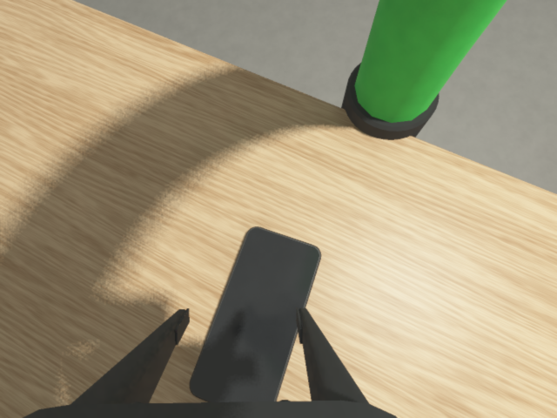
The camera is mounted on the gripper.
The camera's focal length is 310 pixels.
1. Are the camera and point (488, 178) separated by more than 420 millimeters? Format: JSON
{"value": false}
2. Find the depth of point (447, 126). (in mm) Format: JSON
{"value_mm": 1183}
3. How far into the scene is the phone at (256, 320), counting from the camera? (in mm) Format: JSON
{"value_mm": 261}
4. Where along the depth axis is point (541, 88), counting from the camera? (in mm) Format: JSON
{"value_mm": 1211}
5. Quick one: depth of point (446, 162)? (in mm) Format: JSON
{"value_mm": 301}
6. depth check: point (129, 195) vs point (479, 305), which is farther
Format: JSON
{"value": "point (129, 195)"}
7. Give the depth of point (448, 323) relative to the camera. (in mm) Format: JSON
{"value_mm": 261}
